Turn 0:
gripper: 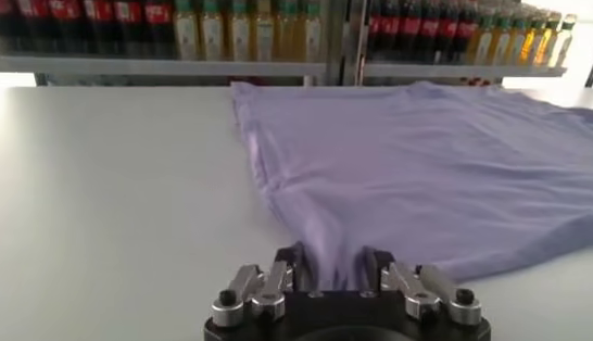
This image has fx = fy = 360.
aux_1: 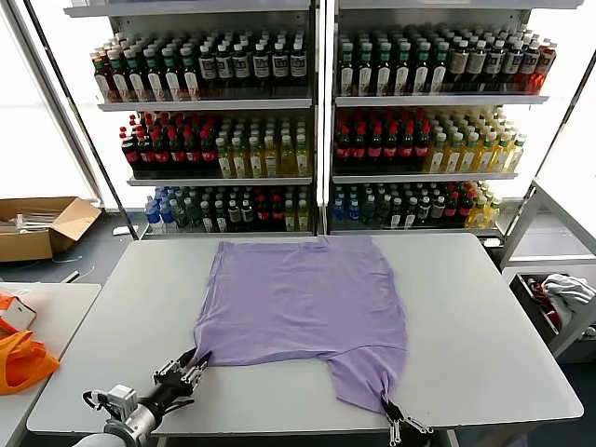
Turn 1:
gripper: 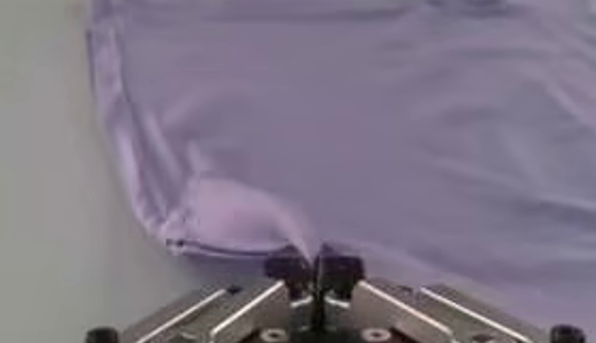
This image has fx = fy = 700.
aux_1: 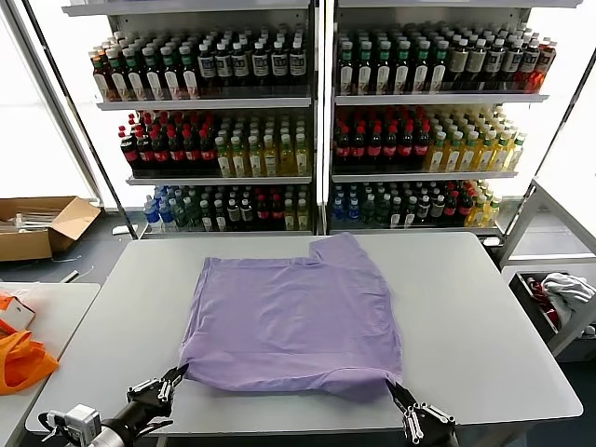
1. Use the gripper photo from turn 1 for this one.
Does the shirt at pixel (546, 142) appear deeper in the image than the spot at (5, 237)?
yes
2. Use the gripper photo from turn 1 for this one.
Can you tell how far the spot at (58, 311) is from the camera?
It's 0.293 m away.
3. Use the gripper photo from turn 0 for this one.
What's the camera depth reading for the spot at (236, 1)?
It's roughly 0.999 m from the lens.
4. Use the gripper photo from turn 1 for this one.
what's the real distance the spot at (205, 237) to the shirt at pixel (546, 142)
About 0.236 m.
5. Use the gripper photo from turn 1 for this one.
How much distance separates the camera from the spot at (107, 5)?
It's roughly 0.527 m from the lens.
